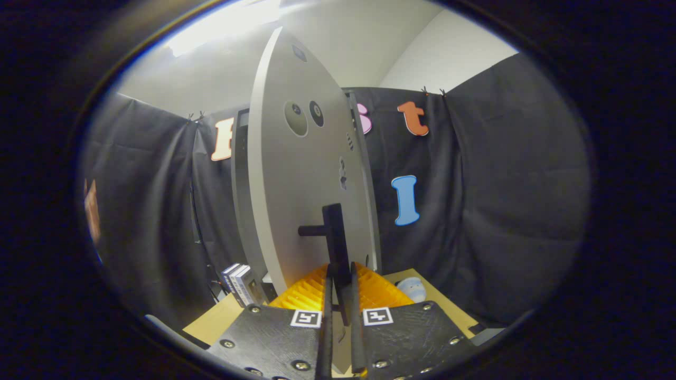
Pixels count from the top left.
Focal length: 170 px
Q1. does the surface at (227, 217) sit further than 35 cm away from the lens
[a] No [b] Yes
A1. [b] Yes

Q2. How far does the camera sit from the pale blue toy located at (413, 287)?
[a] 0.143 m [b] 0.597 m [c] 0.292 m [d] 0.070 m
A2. [b] 0.597 m

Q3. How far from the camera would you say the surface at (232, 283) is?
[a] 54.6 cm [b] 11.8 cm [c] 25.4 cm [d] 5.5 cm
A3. [a] 54.6 cm

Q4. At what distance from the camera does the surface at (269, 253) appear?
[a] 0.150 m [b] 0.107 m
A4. [b] 0.107 m

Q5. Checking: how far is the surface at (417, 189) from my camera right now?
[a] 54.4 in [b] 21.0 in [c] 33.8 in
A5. [c] 33.8 in

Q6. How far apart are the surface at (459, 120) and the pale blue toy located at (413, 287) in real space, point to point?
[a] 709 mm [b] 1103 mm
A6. [b] 1103 mm

